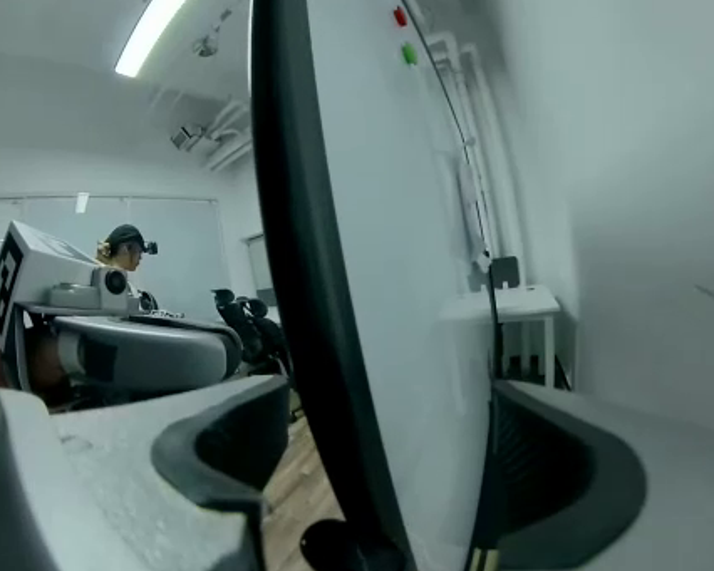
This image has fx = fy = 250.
<question>whats closer to the camera the surface at column 265, row 369 or the surface at column 263, row 426</question>
<answer>The surface at column 263, row 426.</answer>
